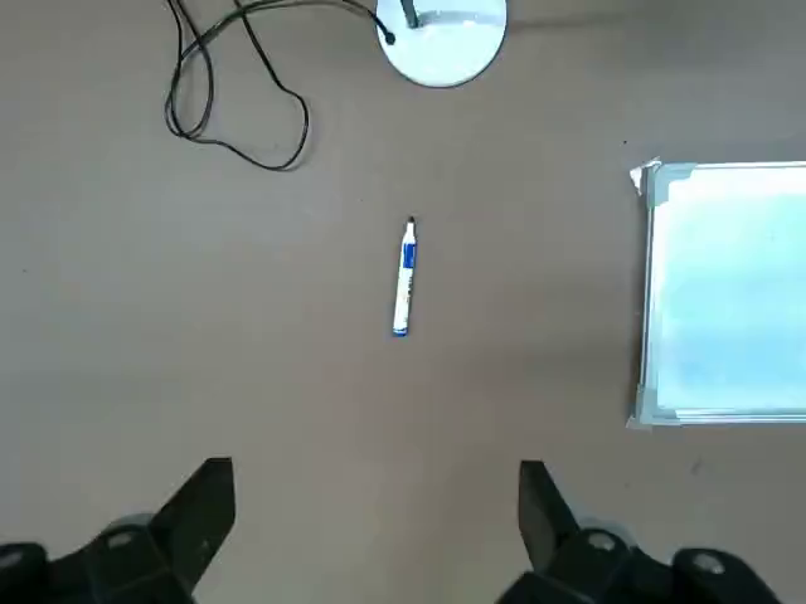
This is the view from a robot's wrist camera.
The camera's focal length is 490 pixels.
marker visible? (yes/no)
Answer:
yes
